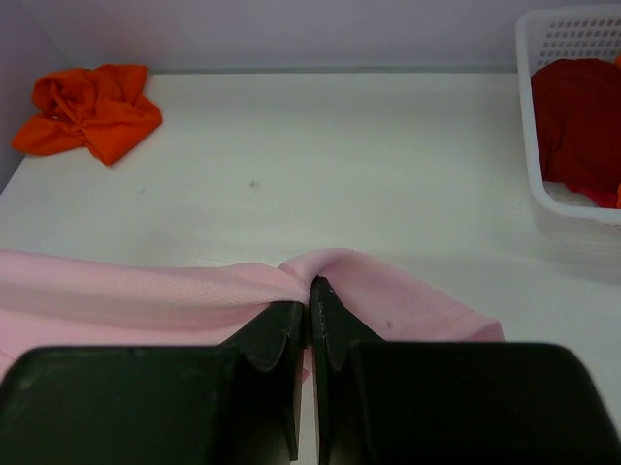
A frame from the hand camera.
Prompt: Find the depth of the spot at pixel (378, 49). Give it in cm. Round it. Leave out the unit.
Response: 67

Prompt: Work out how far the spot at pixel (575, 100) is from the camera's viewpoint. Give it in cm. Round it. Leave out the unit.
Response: 48

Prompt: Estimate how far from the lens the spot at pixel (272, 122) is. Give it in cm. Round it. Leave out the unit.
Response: 66

